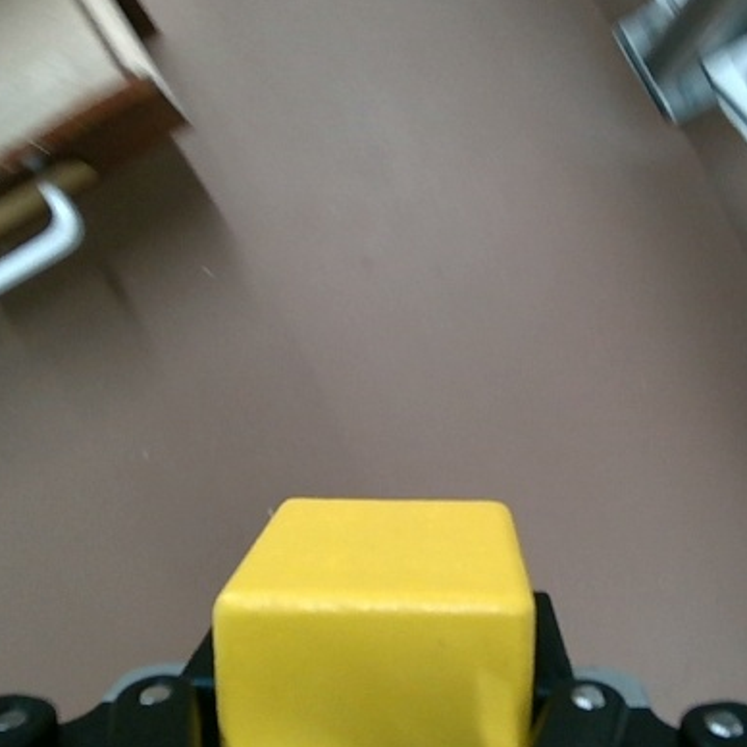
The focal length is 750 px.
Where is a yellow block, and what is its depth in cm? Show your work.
Location: (374, 622)
Opposite edges: (216, 659), (532, 659)
Apparent size = 532 - 216 = 316 px
Actual size ~ 5.0 cm
Distance from the camera = focal length * actual size / apparent size = 750 * 5.0 / 316 = 11.9 cm
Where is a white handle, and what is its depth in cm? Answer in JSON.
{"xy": [58, 241], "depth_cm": 41.5}
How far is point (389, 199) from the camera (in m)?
0.576
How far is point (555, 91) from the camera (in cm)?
58.6
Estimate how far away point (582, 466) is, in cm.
57.7
